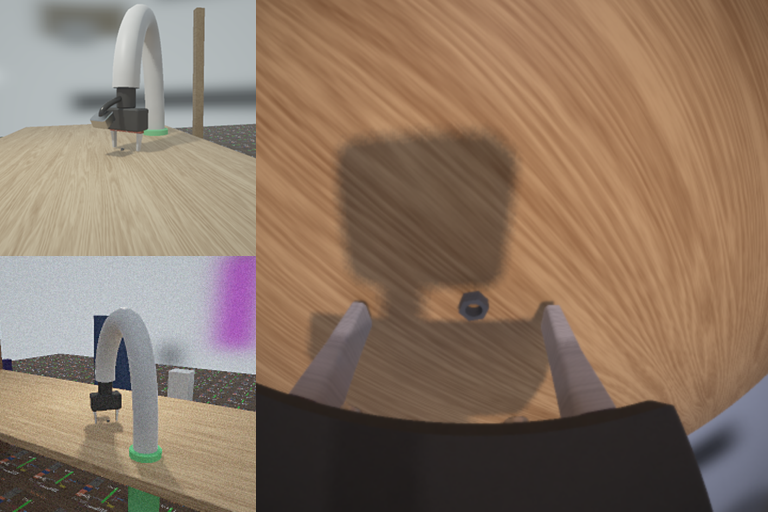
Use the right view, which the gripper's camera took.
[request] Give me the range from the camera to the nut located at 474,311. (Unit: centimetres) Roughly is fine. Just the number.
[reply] 9
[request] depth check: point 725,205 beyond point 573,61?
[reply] Yes.
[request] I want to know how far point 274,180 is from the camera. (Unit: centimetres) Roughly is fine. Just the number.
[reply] 6
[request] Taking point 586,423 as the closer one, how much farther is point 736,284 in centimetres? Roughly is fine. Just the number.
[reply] 8
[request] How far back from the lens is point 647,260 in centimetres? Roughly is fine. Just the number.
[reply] 10
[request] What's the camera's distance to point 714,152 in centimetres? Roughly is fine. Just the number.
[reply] 8
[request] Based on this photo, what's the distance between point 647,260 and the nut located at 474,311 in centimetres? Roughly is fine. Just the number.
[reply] 7
